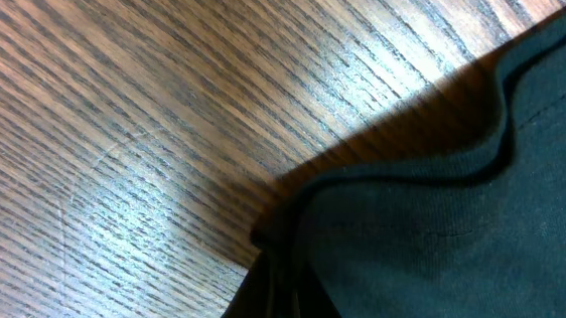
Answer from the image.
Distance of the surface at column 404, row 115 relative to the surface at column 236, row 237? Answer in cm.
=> Close to 5.7 cm.
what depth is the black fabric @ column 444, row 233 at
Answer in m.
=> About 0.091 m from the camera.
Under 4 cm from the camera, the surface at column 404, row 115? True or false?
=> false
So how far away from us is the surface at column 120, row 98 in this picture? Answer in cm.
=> The surface at column 120, row 98 sits about 8.0 cm away.
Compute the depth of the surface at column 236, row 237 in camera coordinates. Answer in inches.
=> Around 3.7 in.
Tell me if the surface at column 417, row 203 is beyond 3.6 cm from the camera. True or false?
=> true
